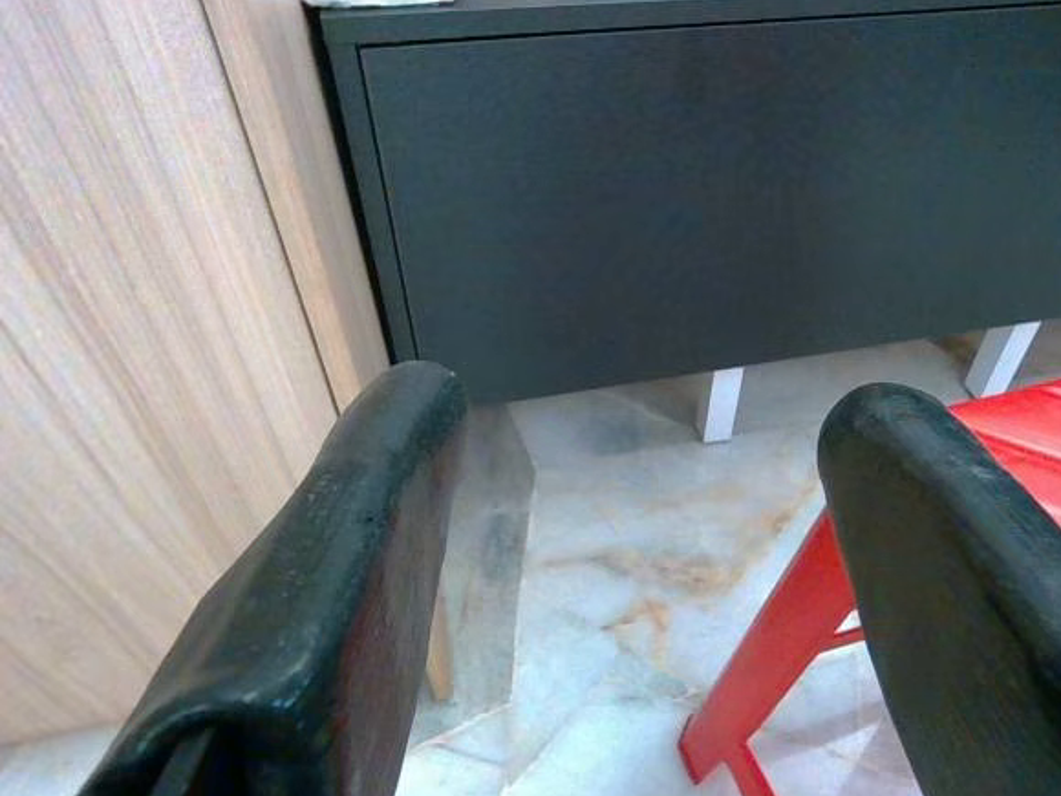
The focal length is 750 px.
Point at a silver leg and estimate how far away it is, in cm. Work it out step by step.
Pixel: (997, 359)
Endpoints: (981, 346), (1020, 365)
Size in pixels = √((1020 − 981)² + (365 − 346)²) = 43 px
Physical size ≈ 5.6 cm
Distance = focal length × physical size ÷ size in pixels = 750 × 5.6 ÷ 43 = 97.7 cm
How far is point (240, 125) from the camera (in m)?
0.318
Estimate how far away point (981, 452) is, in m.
0.082
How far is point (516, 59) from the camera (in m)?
0.497
